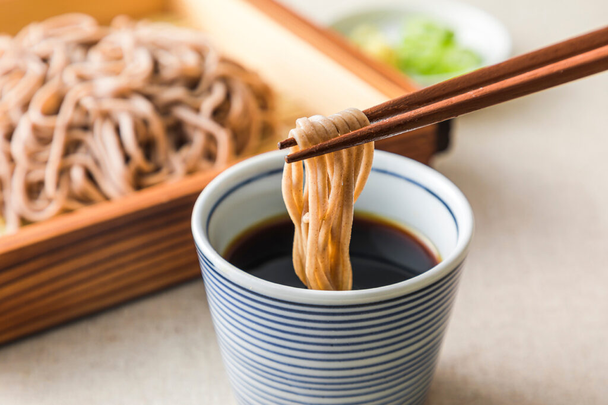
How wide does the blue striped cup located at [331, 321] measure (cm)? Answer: I'd put it at 7.4 centimetres.
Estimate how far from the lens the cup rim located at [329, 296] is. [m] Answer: The depth is 0.253 metres.
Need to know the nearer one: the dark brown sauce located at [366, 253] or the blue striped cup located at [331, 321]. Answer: That's the blue striped cup.
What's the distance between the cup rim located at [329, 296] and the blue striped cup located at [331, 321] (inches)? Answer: Around 0.3 inches.
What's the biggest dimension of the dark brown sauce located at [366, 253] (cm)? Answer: My estimate is 6.9 centimetres.
